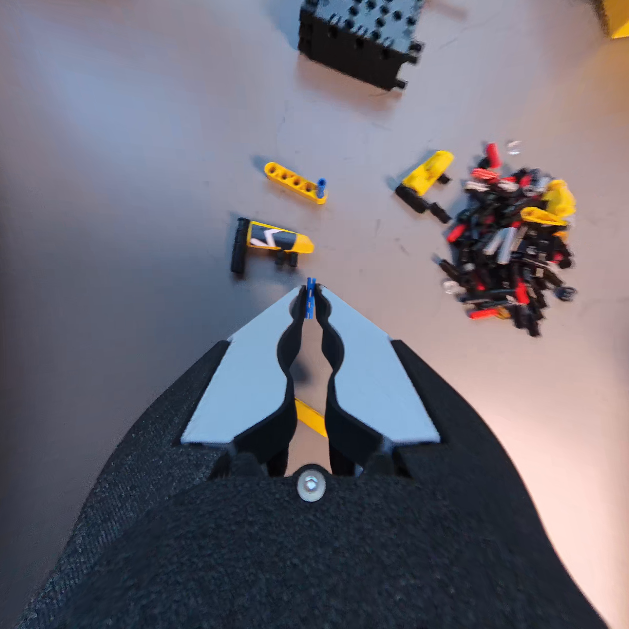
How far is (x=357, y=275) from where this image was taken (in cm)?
16.6

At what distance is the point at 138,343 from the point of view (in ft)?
0.502

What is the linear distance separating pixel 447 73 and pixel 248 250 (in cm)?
18.0

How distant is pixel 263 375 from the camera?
8.1 cm

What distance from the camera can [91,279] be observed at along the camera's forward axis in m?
0.153

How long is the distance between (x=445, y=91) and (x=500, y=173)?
0.066 metres

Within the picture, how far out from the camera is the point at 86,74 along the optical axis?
158 millimetres

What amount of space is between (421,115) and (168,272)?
19.1cm

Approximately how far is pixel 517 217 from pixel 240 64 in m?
0.200

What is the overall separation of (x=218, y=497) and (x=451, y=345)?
160mm

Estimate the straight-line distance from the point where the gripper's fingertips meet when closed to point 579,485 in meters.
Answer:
0.212

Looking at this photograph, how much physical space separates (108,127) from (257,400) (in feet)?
0.631

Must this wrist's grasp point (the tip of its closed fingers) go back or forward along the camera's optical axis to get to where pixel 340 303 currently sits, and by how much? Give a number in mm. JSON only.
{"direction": "back", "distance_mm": 36}

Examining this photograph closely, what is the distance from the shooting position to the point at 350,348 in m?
0.092

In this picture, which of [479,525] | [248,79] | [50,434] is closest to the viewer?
[479,525]

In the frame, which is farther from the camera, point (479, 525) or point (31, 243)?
point (31, 243)

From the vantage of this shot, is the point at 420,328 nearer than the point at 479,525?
No

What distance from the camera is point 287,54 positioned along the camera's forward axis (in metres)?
0.169

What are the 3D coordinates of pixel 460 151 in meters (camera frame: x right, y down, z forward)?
(0.097, -0.109, 0.176)

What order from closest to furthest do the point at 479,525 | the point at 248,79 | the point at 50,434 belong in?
the point at 479,525
the point at 50,434
the point at 248,79

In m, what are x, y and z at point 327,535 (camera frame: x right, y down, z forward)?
(0.002, 0.038, 0.045)

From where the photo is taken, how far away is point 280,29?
0.170m

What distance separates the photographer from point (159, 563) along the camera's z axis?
42 mm

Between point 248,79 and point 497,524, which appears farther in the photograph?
point 248,79

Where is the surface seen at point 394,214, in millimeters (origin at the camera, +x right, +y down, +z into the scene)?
(52, -65, 170)

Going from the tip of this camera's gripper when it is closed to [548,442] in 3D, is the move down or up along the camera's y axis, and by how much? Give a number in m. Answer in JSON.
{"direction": "down", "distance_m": 0.097}

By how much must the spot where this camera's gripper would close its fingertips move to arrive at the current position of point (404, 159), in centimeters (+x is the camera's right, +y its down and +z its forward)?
(5.9, -8.7, 2.0)
